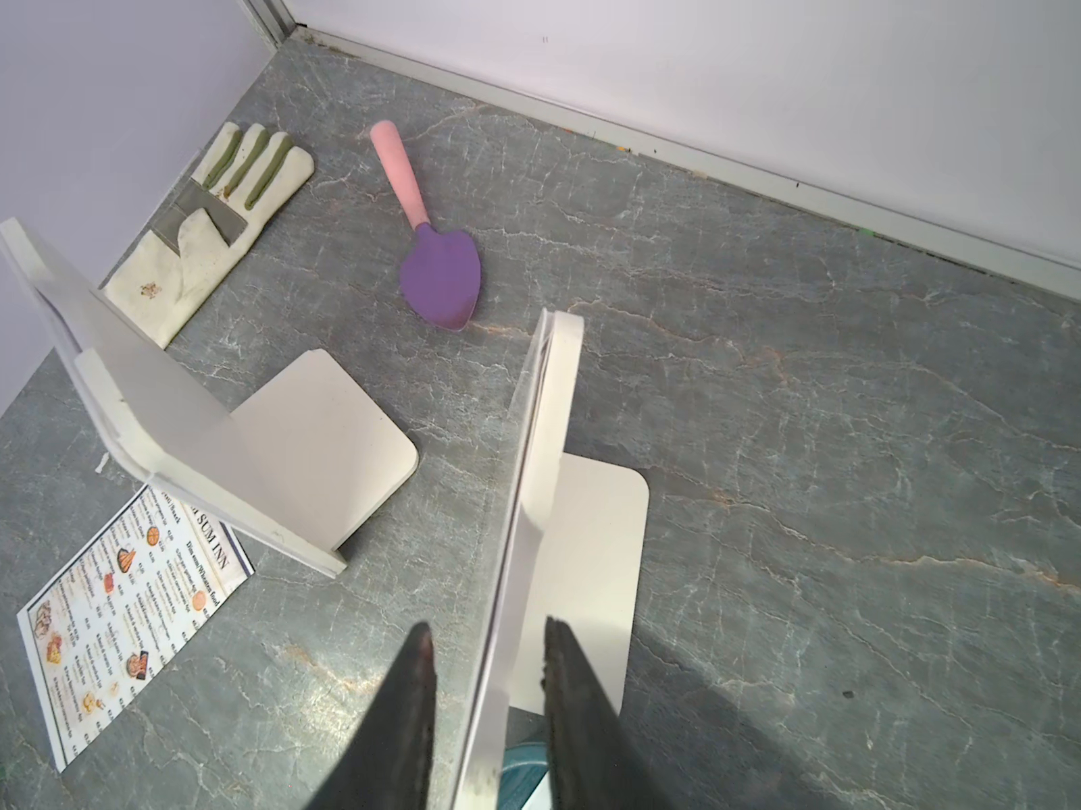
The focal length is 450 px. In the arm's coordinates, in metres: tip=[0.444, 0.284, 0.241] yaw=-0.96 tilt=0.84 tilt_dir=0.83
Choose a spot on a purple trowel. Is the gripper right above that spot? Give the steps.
Purple trowel: pixel (442, 265)
Spot straight below the gripper: (495, 646)
Gap right in the image ~ -0.091 m
Gap up in the image ~ 0.245 m
Image right, in the arm's axes = (cos(yaw), sin(yaw)) = (cos(-0.96), sin(-0.96)) = (0.574, -0.819)
Image up, in the arm's axes = (-sin(yaw), cos(yaw)) = (0.819, 0.574)
Move = gap right * image right + gap up * image up = -0.091 * (0.574, -0.819) + 0.245 * (0.819, 0.574) = (0.148, 0.215) m
Target = tip + move = (0.444, 0.284) + (0.148, 0.215) = (0.592, 0.499) m
Distance to move = sqrt(0.148**2 + 0.215**2) = 0.261 m
Lined up (within 0.02 m)? 0.261 >= 0.02, so no
